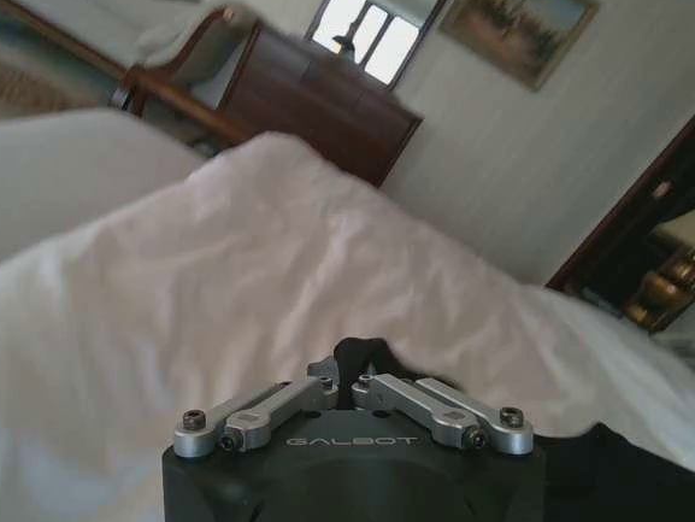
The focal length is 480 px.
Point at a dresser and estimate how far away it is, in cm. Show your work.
Location: (289, 86)
Endpoints: (237, 67), (404, 146)
Size in the image = sqrt((404 - 237)^2 + (146 - 67)^2) = 185 px
Real size: about 111.9 cm
Depth = focal length * real size / size in the image = 480 * 111.9 / 185 = 290.3 cm
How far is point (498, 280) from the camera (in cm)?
143.3
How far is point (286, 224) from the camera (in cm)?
87.8
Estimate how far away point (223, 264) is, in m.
0.62
